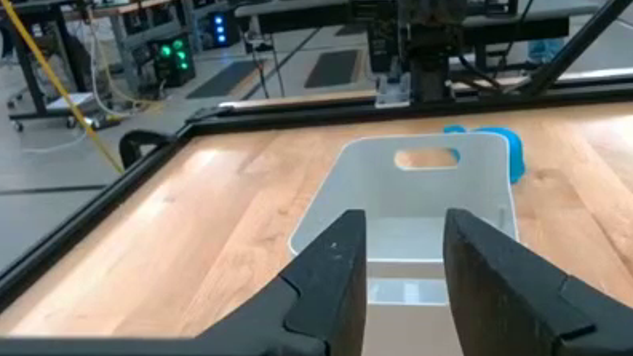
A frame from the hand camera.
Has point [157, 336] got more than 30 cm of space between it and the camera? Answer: yes
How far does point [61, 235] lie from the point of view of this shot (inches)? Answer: 20.6 in
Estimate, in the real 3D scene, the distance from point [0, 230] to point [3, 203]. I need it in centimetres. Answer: 41.1 cm
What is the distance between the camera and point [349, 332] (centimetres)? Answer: 7.7 cm
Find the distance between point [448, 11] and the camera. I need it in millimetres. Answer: 511 mm
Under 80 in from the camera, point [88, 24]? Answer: no
